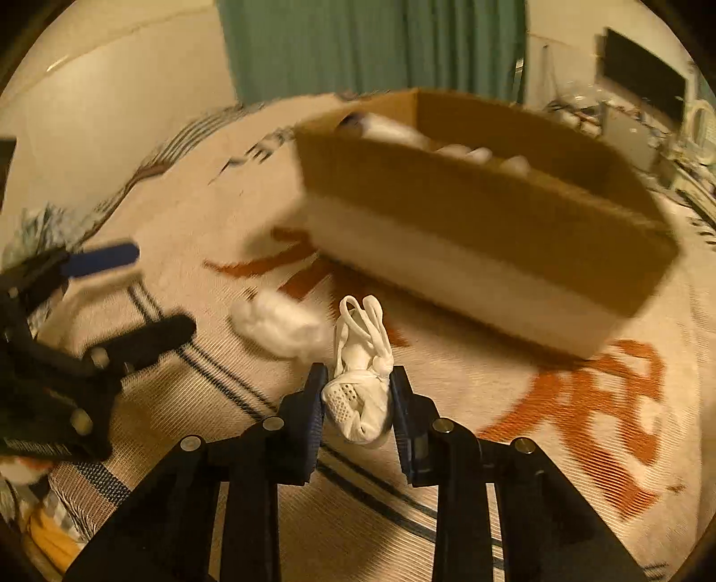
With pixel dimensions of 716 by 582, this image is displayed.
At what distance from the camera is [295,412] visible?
84 millimetres

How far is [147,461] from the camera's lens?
0.108m

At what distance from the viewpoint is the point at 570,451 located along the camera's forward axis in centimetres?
9.8

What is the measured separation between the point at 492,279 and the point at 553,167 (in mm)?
184

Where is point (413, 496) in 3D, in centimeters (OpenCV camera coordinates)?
(2.6, 8.9, 10.1)

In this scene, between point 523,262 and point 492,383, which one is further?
point 492,383

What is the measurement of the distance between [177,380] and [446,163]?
0.628ft

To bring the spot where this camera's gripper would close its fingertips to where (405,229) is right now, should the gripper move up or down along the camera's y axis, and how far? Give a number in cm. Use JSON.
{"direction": "up", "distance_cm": 7.3}

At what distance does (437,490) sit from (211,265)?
0.739 feet

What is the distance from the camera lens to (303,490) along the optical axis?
10.5 cm

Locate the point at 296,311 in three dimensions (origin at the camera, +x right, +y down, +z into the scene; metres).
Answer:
(-0.035, 0.007, 0.157)

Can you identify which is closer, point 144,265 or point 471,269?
point 471,269

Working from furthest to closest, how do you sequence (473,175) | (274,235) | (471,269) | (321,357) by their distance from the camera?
1. (274,235)
2. (321,357)
3. (471,269)
4. (473,175)

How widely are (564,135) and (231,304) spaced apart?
32.4 centimetres

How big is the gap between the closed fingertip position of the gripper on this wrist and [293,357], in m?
0.045

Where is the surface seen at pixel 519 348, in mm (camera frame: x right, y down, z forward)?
(97, 29, 142)

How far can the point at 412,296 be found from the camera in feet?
0.575

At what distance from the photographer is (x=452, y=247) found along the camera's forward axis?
129mm

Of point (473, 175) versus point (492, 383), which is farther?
point (492, 383)

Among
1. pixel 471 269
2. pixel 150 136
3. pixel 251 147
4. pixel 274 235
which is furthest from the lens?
pixel 150 136

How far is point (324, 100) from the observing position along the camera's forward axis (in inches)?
21.20

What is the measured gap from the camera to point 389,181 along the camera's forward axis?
0.123 metres

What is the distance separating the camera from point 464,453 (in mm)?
63

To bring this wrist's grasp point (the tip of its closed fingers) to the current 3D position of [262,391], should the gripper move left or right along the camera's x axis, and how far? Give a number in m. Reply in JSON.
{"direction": "left", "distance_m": 0.054}

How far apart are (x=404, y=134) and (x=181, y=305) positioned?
0.638ft

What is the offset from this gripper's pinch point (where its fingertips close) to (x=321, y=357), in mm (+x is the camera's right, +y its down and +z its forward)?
(-21, -5, 23)

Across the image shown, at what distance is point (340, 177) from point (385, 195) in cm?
2.8
